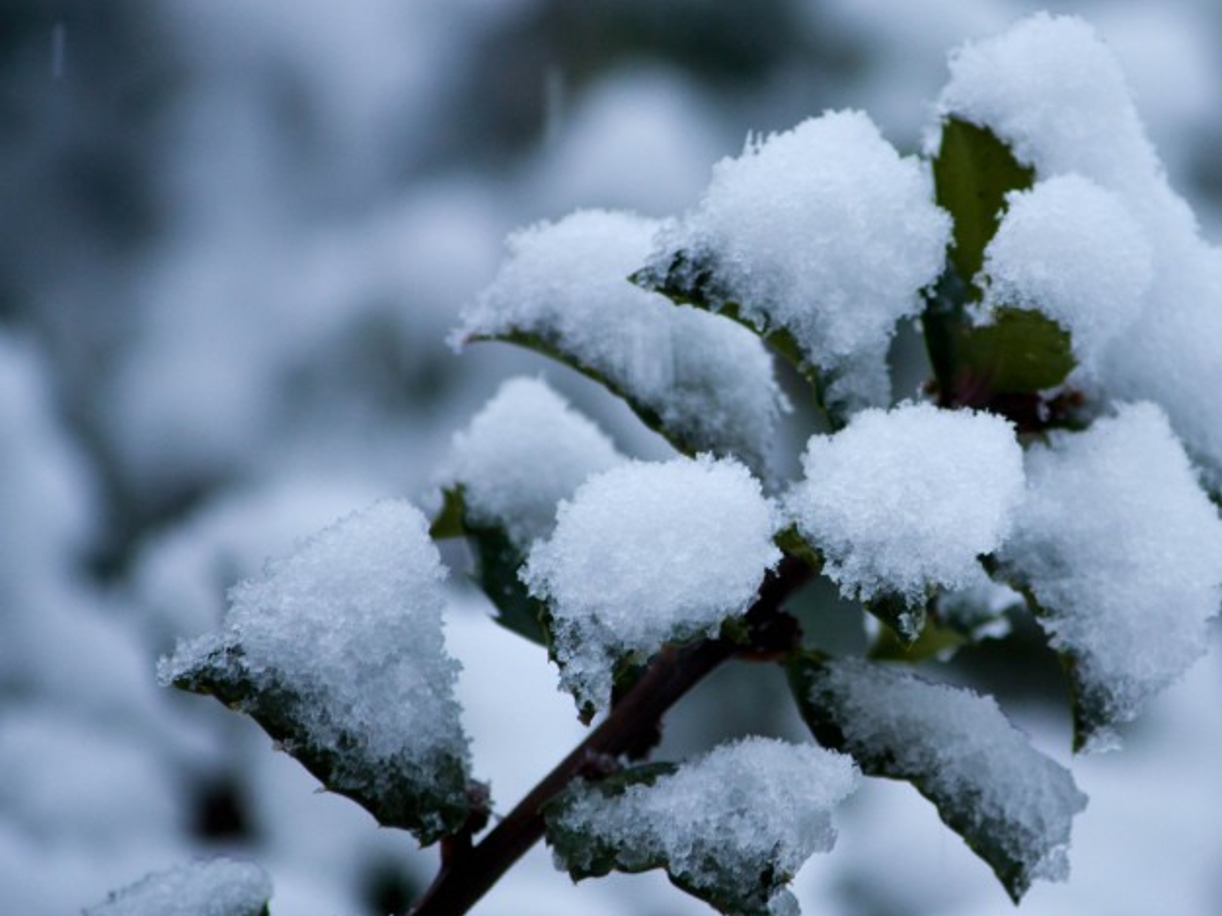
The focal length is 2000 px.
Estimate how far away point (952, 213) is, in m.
0.297
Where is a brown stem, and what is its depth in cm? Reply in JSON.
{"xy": [599, 747], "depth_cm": 29.7}
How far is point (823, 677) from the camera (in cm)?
29.3
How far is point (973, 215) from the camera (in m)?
0.297
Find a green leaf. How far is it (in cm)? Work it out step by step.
Location: (708, 823)
Edges: (548, 835), (829, 815)
Size in pixels = √((829 − 548)² + (835 − 815)²) = 282 px
True size ≈ 3.7 cm
Distance = focal length × true size ÷ size in pixels = 2000 × 3.7 ÷ 282 = 26.2 cm
